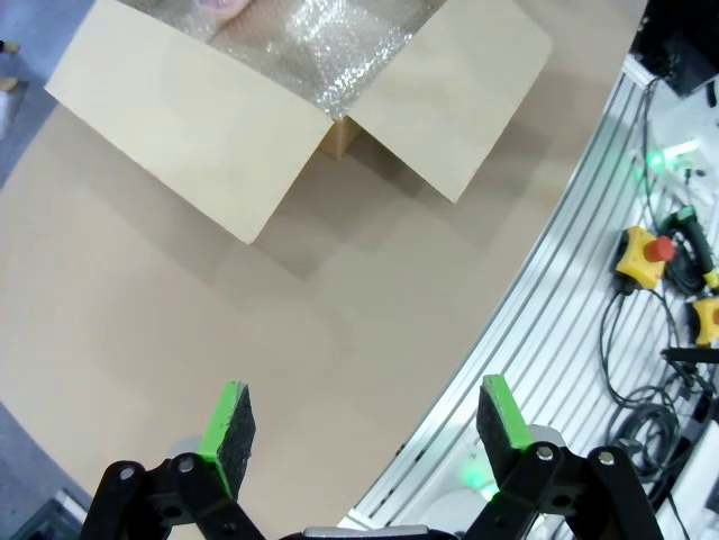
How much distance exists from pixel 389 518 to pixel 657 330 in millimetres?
553

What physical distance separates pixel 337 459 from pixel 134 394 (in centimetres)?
22.5

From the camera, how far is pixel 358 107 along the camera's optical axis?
30.7 cm

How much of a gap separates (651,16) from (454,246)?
177.8 cm

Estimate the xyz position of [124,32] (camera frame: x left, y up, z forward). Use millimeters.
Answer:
(240, 249, 314)

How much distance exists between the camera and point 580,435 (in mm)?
551

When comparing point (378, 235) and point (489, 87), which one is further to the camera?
point (378, 235)

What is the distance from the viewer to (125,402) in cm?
37.3

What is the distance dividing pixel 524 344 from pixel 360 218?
0.323 metres

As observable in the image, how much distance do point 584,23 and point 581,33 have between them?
0.029 meters

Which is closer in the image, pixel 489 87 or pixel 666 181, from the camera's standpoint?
pixel 489 87

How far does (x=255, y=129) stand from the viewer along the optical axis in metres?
0.318

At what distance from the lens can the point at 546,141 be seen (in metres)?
0.435

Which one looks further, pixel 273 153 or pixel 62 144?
pixel 62 144

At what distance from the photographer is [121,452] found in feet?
1.202

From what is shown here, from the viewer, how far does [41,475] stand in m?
1.079

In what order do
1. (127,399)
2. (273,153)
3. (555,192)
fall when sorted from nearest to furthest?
(273,153) < (127,399) < (555,192)

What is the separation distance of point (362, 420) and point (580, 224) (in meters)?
0.463

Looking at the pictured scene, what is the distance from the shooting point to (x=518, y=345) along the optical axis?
1.825ft

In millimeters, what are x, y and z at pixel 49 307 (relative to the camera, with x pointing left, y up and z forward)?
(356, -36, 374)

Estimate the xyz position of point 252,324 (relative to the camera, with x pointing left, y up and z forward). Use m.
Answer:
(0.106, -0.048, 0.393)

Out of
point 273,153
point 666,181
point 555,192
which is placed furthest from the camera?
point 666,181

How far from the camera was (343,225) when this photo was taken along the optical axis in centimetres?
40.8
